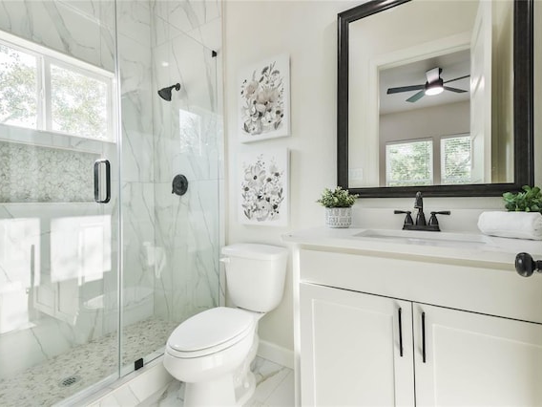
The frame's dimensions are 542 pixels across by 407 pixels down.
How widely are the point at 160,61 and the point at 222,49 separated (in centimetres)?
53

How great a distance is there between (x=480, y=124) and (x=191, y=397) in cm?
177

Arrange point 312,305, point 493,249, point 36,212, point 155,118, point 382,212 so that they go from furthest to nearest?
point 155,118, point 36,212, point 382,212, point 312,305, point 493,249

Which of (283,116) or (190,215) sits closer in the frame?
(283,116)

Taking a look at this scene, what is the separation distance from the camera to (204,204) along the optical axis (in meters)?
1.97

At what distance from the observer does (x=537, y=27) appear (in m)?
1.04

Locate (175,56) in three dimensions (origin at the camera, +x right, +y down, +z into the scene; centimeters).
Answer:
(-73, -112, 204)

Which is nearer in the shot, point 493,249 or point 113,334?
point 493,249

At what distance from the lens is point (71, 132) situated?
69.6 inches

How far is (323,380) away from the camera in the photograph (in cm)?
106

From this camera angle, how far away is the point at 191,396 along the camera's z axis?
124 centimetres

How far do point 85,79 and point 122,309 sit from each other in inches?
62.2

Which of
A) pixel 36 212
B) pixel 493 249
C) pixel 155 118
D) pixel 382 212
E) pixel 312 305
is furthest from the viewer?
pixel 155 118

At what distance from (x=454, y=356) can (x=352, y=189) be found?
0.82 meters

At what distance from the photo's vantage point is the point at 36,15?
165 centimetres

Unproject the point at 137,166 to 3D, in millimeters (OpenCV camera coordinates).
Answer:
(-960, -265, 1934)

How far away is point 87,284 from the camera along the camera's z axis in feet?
5.84

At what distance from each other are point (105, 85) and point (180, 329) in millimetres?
1706

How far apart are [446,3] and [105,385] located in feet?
8.01

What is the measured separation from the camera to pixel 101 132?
188 centimetres

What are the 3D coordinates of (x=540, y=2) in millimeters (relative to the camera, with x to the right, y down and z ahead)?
(1040, -775, 1035)

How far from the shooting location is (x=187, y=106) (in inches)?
78.6
